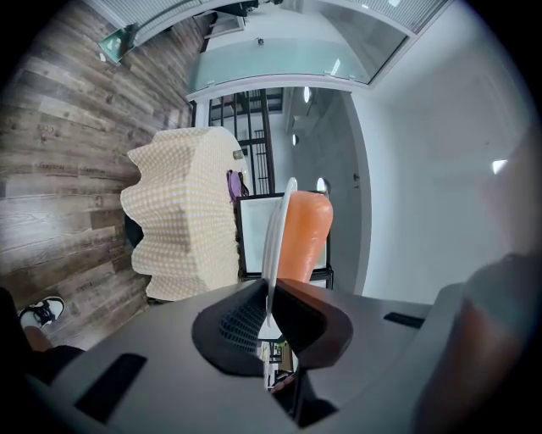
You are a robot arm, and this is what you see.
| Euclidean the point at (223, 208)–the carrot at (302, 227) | 427 mm. |
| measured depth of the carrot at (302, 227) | 102 mm. |
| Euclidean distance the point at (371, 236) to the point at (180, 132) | 1840 mm. |
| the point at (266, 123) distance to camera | 1268 mm. |
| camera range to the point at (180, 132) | 364 mm. |
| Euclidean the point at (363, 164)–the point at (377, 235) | 861 mm. |
